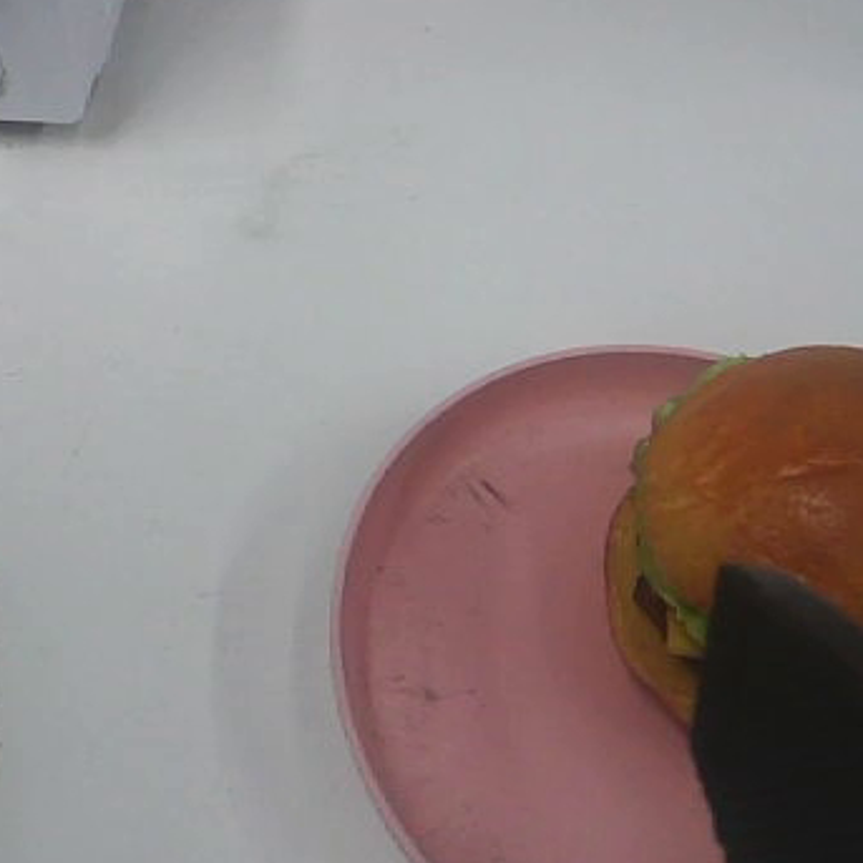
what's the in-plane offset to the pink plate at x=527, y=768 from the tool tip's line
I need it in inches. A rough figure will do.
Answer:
2 inches right; 6 inches down
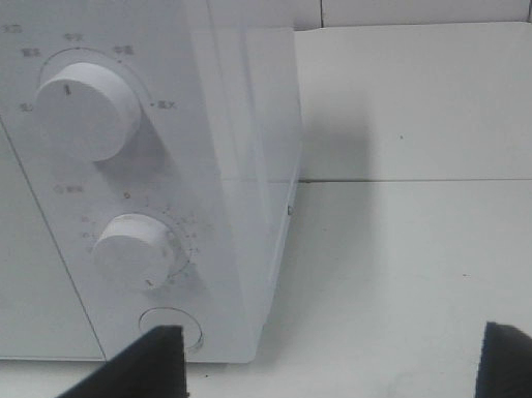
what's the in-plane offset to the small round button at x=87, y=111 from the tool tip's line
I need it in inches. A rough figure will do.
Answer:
4 inches left; 2 inches up
